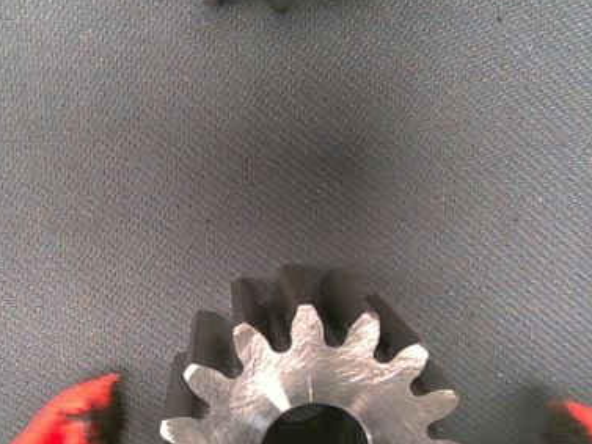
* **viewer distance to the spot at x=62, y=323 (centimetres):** 10
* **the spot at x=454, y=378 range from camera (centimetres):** 11
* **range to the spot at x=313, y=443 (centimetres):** 9
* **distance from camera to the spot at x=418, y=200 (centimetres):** 10
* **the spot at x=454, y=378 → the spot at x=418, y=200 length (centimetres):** 3
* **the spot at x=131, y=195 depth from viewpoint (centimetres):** 10
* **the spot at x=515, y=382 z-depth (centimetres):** 11
